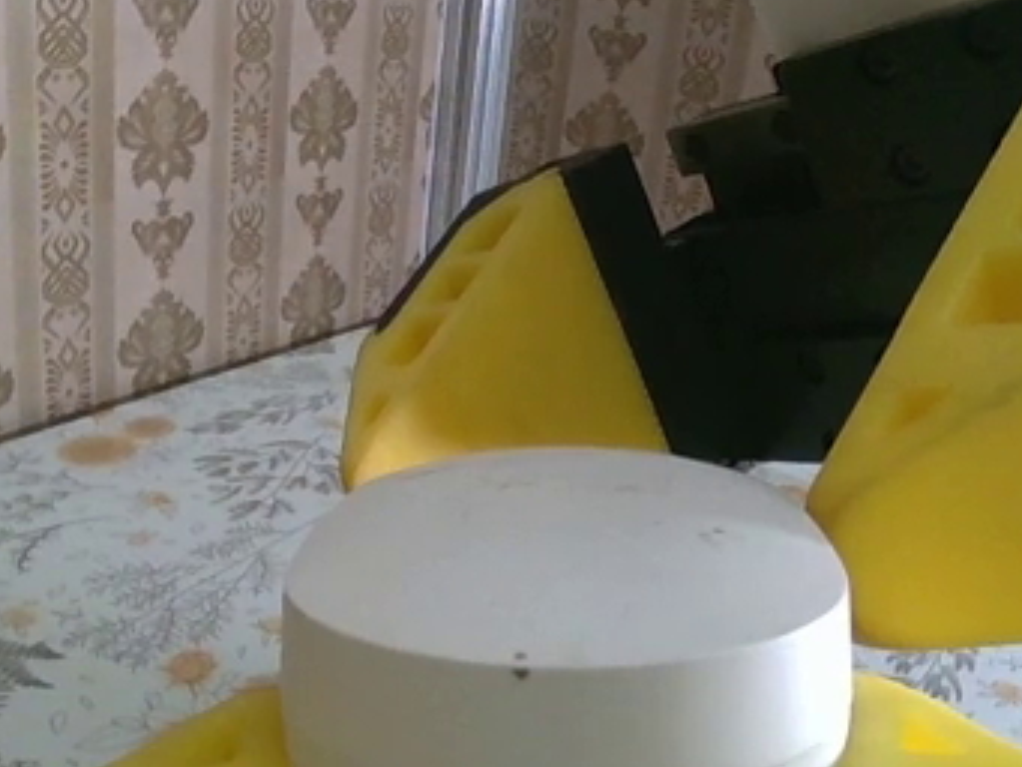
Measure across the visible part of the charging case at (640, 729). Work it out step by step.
Real size ≈ 3.5 cm
Endpoints: (286, 729), (846, 729)
Size in pixels = 846 - 286 = 560 px
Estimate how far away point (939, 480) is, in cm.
9.4
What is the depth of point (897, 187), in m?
0.169
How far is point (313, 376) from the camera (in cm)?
78.5
